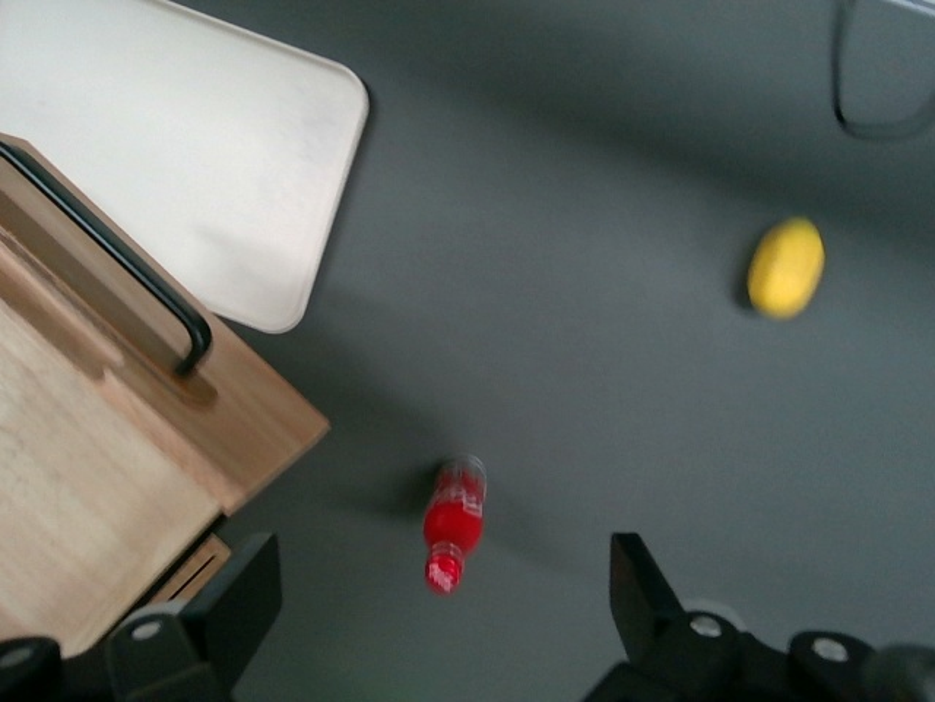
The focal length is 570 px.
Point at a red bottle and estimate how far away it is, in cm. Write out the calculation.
Position in the image: (452, 519)
Edges: (424, 522), (482, 527)
Span in the image = √((482 − 424)² + (527 − 522)²) = 58 px
True span ≈ 5.0 cm
Depth = focal length × true span / span in the image = 570 × 5.0 / 58 = 49.1 cm
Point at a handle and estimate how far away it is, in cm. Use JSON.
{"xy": [129, 262], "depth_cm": 29.0}
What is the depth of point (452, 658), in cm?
63.9
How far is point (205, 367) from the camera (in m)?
0.336
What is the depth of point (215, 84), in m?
0.544
